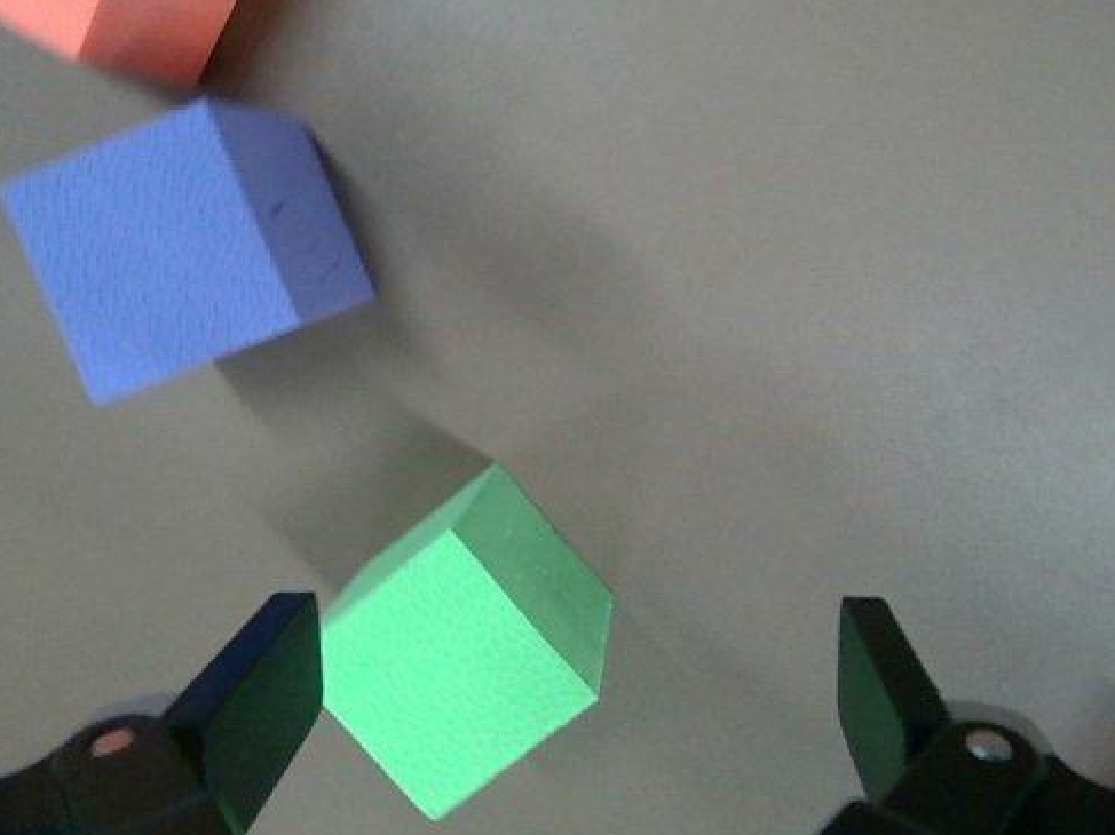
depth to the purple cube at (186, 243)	8.7 inches
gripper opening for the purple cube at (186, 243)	3.2 inches
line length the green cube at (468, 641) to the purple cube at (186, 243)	4.9 inches
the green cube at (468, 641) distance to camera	9.1 inches
